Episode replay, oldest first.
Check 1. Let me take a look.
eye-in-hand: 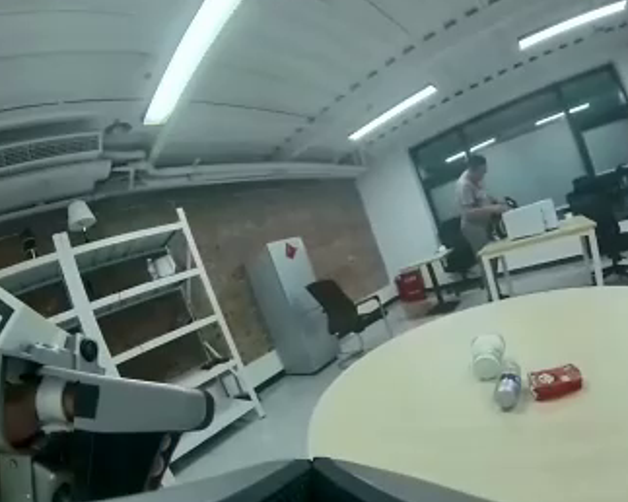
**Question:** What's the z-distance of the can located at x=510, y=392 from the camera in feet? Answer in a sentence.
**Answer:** The camera is 1.3 feet from the can located at x=510, y=392.

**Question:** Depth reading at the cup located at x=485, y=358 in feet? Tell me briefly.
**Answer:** Around 1.7 feet.

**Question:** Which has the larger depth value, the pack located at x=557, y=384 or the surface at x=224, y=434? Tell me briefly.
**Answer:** Probably the surface at x=224, y=434.

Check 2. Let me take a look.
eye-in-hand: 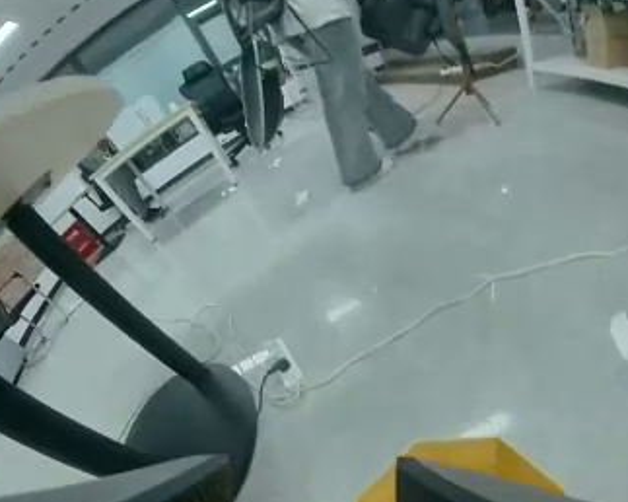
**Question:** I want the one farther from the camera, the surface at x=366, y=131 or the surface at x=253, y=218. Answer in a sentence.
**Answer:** The more distant is the surface at x=253, y=218.

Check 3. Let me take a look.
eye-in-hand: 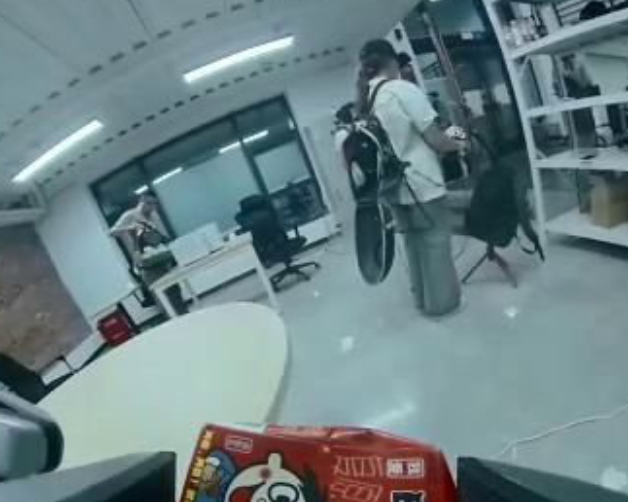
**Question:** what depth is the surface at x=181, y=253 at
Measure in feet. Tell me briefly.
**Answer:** 8.6 feet, roughly.

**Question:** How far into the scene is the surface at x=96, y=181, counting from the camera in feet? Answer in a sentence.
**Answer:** The surface at x=96, y=181 sits about 15.1 feet away.

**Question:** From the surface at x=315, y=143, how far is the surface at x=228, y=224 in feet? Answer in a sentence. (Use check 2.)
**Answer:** It comes to 3.5 feet.

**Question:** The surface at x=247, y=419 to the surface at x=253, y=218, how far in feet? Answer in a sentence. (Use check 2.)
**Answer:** It's about 4.0 feet.

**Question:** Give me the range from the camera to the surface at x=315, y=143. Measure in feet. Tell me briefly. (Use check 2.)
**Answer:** 8.0 feet or so.

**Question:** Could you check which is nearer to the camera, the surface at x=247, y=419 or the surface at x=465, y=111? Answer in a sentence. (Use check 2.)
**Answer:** I'd say the surface at x=247, y=419.

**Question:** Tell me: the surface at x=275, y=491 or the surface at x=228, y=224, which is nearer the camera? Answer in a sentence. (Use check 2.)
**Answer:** It's the surface at x=275, y=491.

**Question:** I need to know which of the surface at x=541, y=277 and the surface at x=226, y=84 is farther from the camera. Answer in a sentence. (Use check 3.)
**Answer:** My answer is the surface at x=226, y=84.

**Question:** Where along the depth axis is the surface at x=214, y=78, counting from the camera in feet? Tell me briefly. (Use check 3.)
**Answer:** 13.6 feet or so.

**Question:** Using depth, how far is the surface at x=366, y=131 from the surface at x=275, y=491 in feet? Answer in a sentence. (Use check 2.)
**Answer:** My estimate is 4.5 feet.

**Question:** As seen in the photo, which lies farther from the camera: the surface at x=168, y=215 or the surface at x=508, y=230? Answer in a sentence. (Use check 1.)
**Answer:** The more distant is the surface at x=168, y=215.

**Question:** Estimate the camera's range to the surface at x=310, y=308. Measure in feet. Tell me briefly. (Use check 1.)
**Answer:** Roughly 10.9 feet.

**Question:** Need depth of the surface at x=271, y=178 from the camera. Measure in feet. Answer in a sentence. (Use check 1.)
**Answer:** That's 13.8 feet.

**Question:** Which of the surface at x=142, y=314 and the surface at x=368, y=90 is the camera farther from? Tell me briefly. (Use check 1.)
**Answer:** the surface at x=368, y=90

